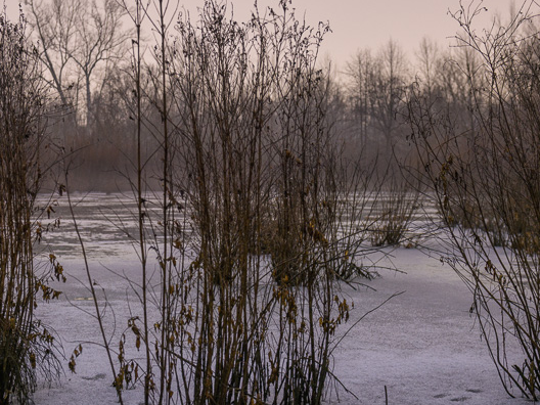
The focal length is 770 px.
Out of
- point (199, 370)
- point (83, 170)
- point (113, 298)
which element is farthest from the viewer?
point (83, 170)

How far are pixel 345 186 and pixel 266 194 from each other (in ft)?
18.3

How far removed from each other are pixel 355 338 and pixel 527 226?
499 centimetres

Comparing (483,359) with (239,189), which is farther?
(483,359)

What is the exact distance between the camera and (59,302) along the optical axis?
6.89 m

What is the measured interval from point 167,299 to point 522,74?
7.34ft

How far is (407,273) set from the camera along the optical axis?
9268mm

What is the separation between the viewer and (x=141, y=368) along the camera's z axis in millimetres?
4776

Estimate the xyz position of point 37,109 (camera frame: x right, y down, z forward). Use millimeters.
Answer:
(-1201, -479, 3896)

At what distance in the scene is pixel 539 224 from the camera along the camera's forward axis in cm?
398

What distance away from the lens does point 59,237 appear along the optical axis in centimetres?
1249

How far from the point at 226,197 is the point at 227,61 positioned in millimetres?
553

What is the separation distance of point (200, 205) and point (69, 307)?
3.93 meters

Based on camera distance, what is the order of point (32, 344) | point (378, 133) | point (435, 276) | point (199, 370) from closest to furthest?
point (199, 370)
point (32, 344)
point (435, 276)
point (378, 133)

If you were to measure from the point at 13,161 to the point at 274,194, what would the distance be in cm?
481

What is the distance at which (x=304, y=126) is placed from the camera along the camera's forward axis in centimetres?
443

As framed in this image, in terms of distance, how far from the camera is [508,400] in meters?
4.26

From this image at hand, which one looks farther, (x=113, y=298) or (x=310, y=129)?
(x=113, y=298)

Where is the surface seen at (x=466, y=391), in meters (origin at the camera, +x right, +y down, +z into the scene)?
(1.07, 1.04, 4.43)

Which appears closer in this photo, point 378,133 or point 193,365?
point 193,365

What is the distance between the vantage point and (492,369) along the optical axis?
492 cm

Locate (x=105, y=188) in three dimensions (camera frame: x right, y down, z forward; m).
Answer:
(-5.75, -0.48, 26.71)

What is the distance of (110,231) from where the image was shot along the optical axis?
44.5 ft
